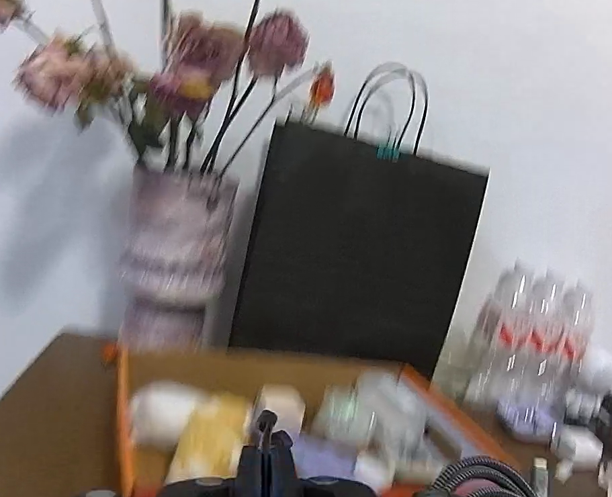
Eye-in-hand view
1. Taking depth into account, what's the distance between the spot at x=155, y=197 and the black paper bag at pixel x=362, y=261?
24.5 cm
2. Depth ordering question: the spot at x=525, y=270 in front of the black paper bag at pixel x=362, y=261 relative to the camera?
no
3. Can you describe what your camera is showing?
I see a vase of pinkish flowers beside a black paper bag, with an open box of assorted items in front and clear plastic bottles to the right.
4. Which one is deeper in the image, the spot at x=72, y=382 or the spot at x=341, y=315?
the spot at x=341, y=315
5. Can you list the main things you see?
Vase of flowers, black paper bag, plastic bottles, open box of items
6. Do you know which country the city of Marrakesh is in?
Morocco
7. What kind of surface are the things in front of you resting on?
A brown tabletop against a pale wall
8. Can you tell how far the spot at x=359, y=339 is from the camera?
59.5 cm
